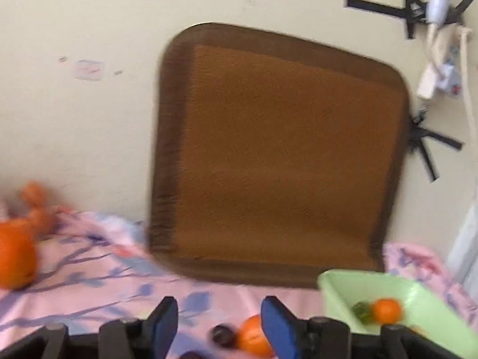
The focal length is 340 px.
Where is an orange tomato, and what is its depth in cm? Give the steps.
Position in the image: (252, 340)
Edge pixels: (244, 321), (258, 356)
Apparent span = √((258 − 244)² + (356 − 321)²) = 38 px
Real span ≈ 3.3 cm
Depth = focal length × real span ÷ apparent span = 340 × 3.3 ÷ 38 = 29.5 cm
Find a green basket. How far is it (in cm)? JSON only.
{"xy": [413, 299], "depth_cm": 39.1}
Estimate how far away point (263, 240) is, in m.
0.49
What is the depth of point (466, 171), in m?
0.56
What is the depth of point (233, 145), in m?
0.44
